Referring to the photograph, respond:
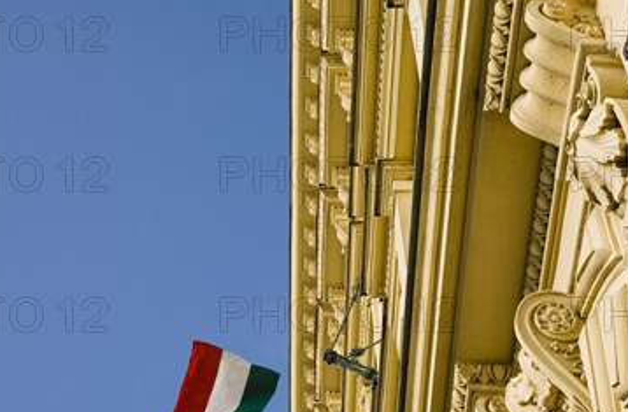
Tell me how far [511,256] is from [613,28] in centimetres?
316

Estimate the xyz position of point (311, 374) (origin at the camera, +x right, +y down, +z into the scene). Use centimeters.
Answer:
(-5, 361, 2646)

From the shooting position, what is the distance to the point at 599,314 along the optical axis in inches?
370

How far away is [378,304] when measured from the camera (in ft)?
60.1

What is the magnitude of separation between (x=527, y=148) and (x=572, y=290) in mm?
1360

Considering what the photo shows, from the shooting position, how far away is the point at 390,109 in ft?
52.0

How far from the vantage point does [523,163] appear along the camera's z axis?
10971 millimetres

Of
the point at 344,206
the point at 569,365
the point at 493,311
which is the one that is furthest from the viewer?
the point at 344,206

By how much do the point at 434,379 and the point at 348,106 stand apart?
30.5 feet

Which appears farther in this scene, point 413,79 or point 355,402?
point 355,402

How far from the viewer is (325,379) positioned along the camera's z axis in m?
25.5

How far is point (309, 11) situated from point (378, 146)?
549 cm

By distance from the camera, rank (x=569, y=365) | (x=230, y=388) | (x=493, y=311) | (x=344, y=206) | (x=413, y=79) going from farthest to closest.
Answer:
(x=344, y=206)
(x=230, y=388)
(x=413, y=79)
(x=493, y=311)
(x=569, y=365)

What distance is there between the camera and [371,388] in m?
18.5

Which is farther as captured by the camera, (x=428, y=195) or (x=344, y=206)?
(x=344, y=206)

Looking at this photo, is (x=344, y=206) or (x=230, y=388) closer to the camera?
(x=230, y=388)

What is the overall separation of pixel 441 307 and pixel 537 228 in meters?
1.30

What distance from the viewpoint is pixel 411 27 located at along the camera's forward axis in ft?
45.8

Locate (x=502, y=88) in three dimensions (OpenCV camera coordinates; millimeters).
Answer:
(1561, -974, 10143)

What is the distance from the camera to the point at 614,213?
923 centimetres

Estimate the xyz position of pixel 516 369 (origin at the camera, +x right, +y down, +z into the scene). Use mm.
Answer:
(2031, 1637, 12256)

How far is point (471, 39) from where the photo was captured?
33.7 ft

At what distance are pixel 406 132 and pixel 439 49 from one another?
504cm
